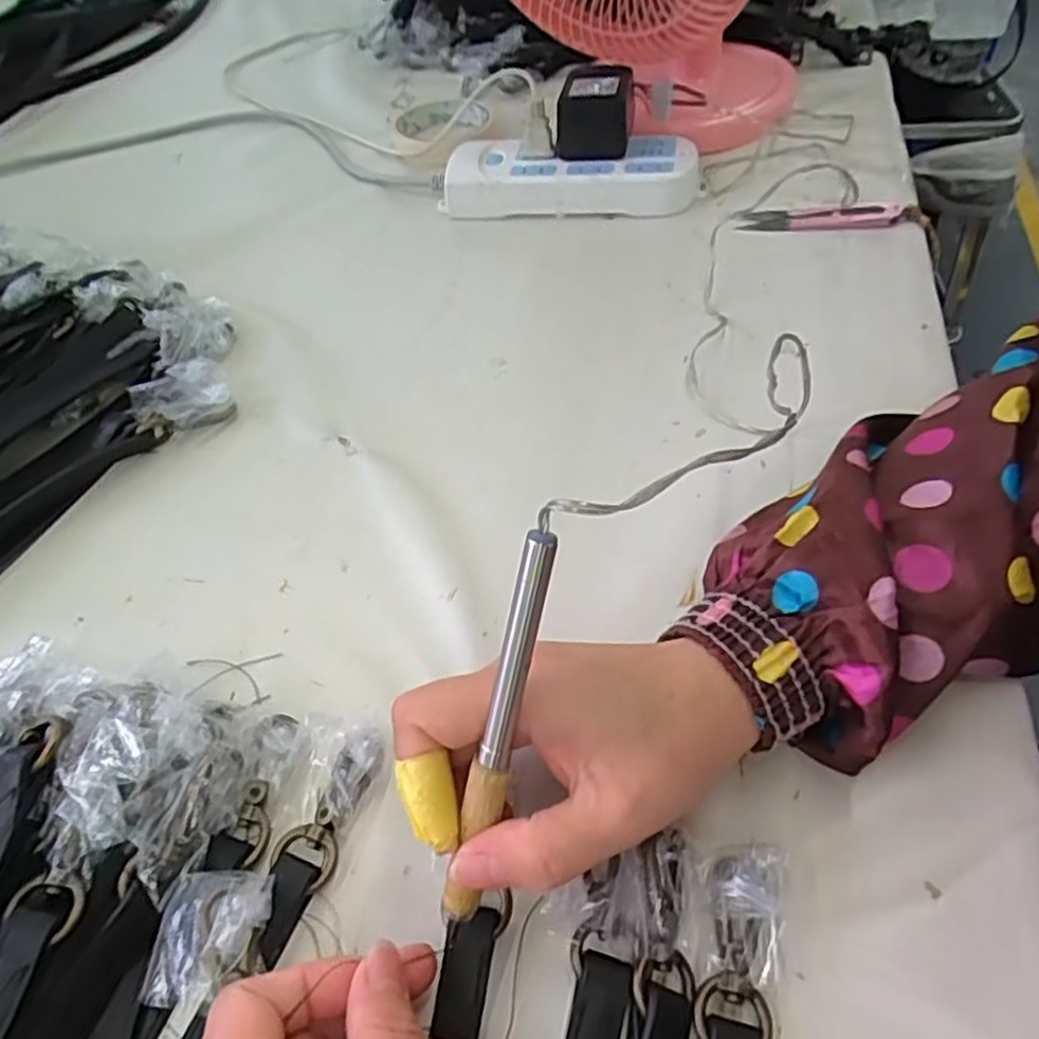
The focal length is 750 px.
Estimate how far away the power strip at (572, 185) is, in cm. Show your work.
Opposite edges: (443, 179), (699, 177)
True size ≈ 19.2 cm
Apparent size = √((699 - 443)² + (179 - 177)²) = 256 px
Depth = focal length · true size / apparent size = 750 · 19.2 / 256 = 56.2 cm
